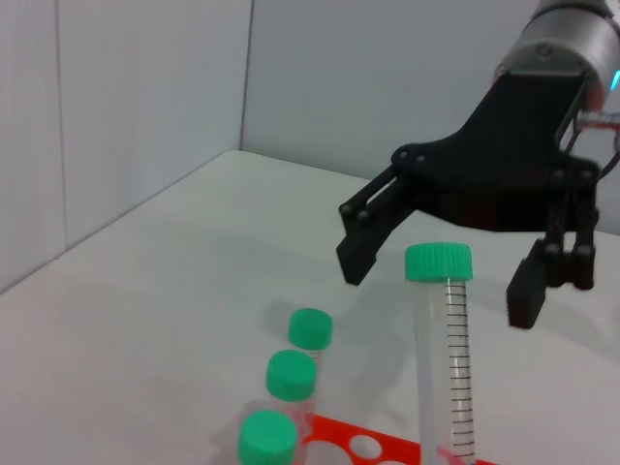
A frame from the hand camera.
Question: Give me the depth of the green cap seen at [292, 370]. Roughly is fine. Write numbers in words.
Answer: nine inches

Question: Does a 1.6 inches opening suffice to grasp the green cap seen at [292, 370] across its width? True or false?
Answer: true

